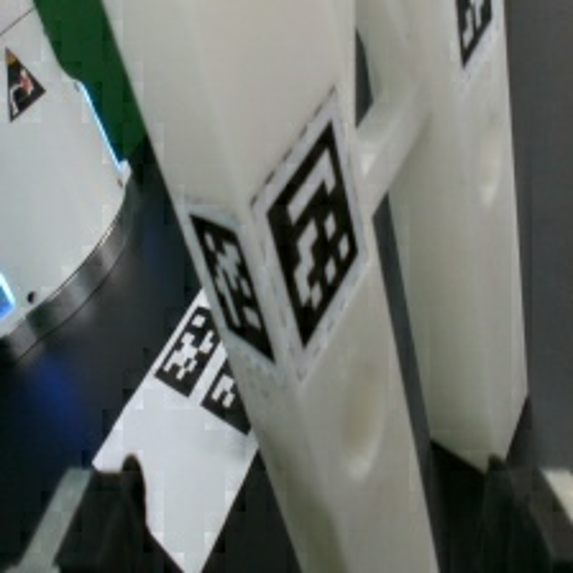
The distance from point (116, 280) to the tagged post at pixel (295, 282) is 40.7 cm.
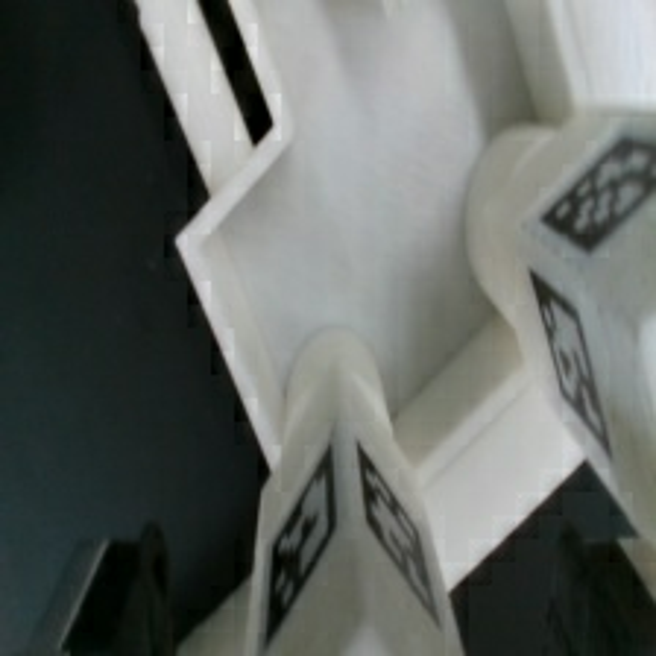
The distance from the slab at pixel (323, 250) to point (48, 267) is 8.8 cm.
